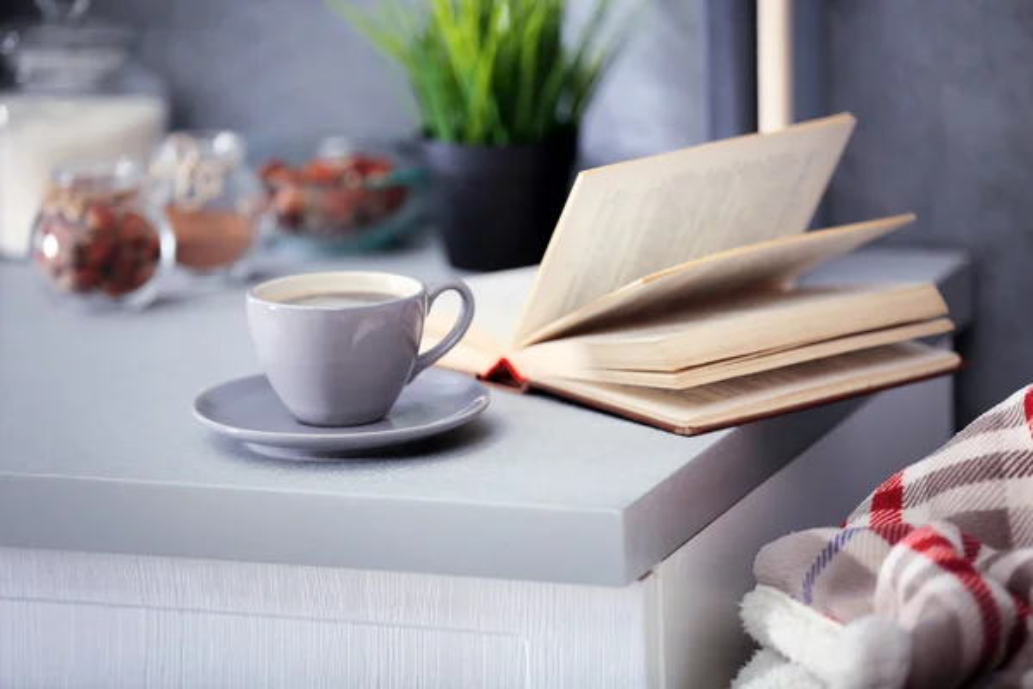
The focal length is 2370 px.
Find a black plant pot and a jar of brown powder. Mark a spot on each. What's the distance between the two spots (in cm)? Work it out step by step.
Black plant pot: at (500, 198), depth ~ 166.1 cm
Jar of brown powder: at (210, 200), depth ~ 167.2 cm
Offset in the image plane ~ 20.4 cm
Depth offset = 167.2 - 166.1 = 1.1 cm
Distance = sqrt(offset in the image plane**2 + depth offset**2) = sqrt(20.4**2 + 1.1**2) = 20.4 cm
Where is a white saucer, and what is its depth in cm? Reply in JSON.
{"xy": [315, 441], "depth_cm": 119.4}
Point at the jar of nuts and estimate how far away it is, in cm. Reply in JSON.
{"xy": [100, 236], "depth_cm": 156.8}
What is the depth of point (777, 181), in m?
1.358
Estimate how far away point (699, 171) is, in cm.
129.7
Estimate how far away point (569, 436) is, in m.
1.246
